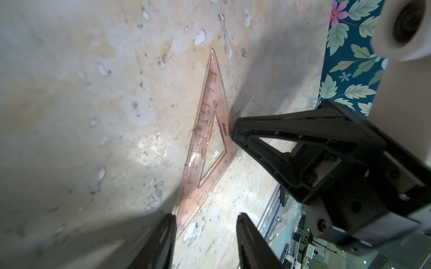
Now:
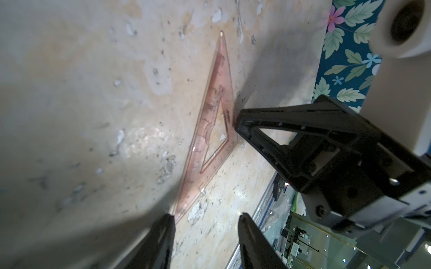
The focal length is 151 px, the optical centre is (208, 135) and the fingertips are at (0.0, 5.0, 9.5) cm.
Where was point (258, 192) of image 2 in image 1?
[262, 200]
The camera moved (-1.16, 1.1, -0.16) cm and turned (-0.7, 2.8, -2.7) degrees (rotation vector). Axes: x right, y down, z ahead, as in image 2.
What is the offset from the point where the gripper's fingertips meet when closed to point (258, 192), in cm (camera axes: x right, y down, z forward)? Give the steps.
Same point in image 1: (262, 200)
Lens distortion: small
Without the rotation = (262, 200) rotated by (0.7, -2.8, 2.7) degrees = (251, 199)
Parallax in x = 251 − 258 = -7 px, too small to triangulate
Estimated depth ≈ 24.6 cm
Right of the camera ≈ 8.3 cm
Down from the camera ≈ 8.8 cm
From the fingertips = (right, down, depth) − fingertips = (8.3, 8.8, 24.6) − (0.0, 5.0, 9.5) = (8.3, 3.8, 15.1) cm
Between the fingers? no
